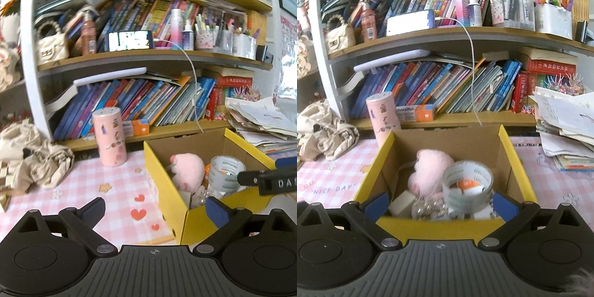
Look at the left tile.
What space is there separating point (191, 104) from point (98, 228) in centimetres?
55.8

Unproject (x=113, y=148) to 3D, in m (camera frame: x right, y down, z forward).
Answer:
(-0.099, -0.001, 0.485)

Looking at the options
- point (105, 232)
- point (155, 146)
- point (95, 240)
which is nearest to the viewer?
point (95, 240)

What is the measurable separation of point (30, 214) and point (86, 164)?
47.3cm

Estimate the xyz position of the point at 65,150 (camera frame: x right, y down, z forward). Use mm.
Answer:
(-266, 4, 505)

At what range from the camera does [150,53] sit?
0.47 meters

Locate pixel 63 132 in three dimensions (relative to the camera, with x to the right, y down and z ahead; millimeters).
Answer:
(-318, -61, 584)

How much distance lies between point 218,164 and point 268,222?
338 mm

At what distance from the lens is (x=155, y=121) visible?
0.66 meters

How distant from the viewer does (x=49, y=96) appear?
558 millimetres

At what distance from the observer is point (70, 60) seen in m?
0.42

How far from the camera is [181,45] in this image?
0.49 meters

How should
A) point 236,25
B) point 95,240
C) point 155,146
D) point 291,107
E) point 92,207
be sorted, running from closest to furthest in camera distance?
1. point 95,240
2. point 92,207
3. point 155,146
4. point 236,25
5. point 291,107

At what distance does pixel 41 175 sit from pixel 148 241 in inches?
14.00

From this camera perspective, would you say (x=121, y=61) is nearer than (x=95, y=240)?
No

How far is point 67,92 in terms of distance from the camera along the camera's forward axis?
48.1 cm

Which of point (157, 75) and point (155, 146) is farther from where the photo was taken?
point (157, 75)

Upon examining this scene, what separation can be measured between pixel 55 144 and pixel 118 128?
222 millimetres

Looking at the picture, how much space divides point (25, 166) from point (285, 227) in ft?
1.76

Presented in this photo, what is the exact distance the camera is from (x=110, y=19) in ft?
1.44

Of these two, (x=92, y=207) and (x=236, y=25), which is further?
(x=236, y=25)

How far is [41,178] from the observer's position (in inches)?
16.81

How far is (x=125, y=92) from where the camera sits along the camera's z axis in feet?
1.90
